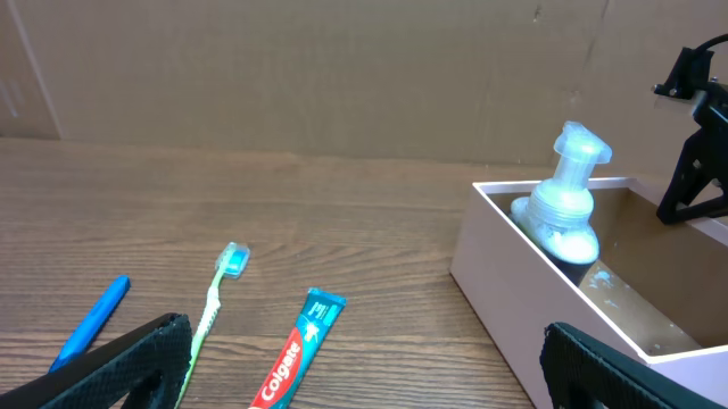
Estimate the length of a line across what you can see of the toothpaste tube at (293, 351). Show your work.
True size ~ 2.2 cm
Edges: (284, 346), (311, 360)
Size in pixels = sqrt((311 - 284)**2 + (360 - 346)**2) = 30 px
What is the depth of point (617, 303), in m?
0.355
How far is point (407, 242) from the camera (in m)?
0.419
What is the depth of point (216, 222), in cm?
42.4
